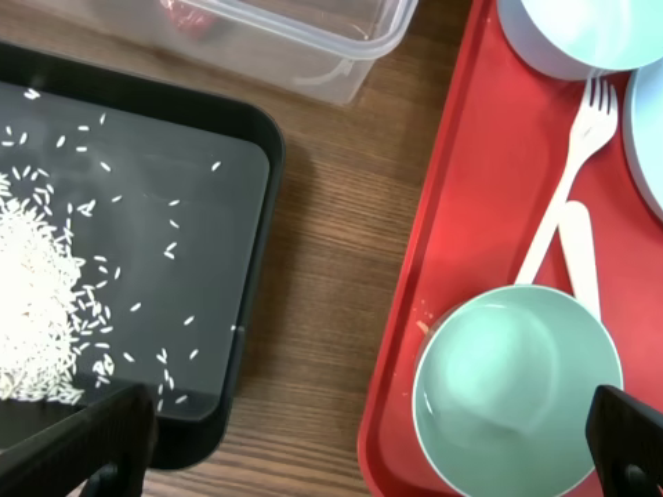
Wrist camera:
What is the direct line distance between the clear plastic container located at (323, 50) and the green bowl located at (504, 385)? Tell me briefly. Straight line: 220 mm.
